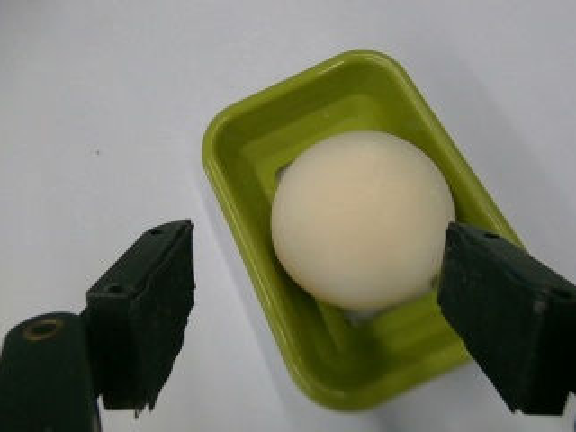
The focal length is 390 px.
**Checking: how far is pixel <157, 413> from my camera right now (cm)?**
17.0 cm.

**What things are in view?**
A pale round object in a green tray on a white surface, with two dark gripper fingers.

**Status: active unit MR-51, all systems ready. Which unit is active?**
Unit MR-51

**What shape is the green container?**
It is a rectangle with rounded corners.

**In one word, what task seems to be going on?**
Grasping

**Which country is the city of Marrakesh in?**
Marrakesh is in Morocco.

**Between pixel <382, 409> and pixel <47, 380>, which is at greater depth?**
Pixel <382, 409>.

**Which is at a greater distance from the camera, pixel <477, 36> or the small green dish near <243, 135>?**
Pixel <477, 36>.

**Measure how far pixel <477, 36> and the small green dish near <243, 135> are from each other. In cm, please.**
13.5 cm.

